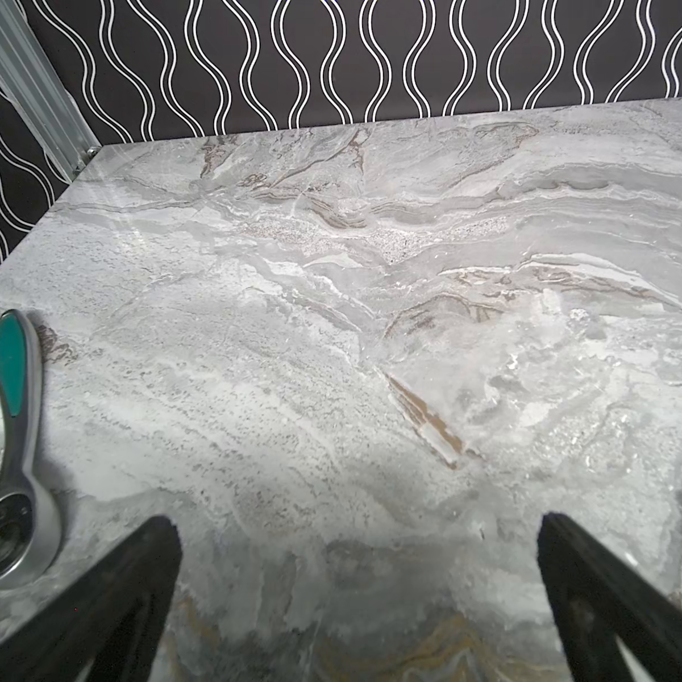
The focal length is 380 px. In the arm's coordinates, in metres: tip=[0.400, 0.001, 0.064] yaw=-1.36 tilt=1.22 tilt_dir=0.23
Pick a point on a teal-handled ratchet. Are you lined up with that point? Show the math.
Teal-handled ratchet: pixel (13, 543)
Going straight down, the gripper lands at: (370, 585)
Error right in the image: about -0.132 m
Error up in the image: about 0.013 m
Image right, in the arm's axes = (cos(yaw), sin(yaw)) = (cos(-1.36), sin(-1.36)) = (0.209, -0.978)
Image up, in the arm's axes = (-sin(yaw), cos(yaw)) = (0.978, 0.209)
Move = error right * image right + error up * image up = -0.132 * (0.209, -0.978) + 0.013 * (0.978, 0.209) = (-0.015, 0.132) m
New position = tip + move = (0.400, 0.001) + (-0.015, 0.132) = (0.385, 0.133) m
Length of the move = sqrt((-0.015)^2 + 0.132^2) = 0.133 m
Lined up (within 0.02 m)? 0.133 >= 0.02, so no
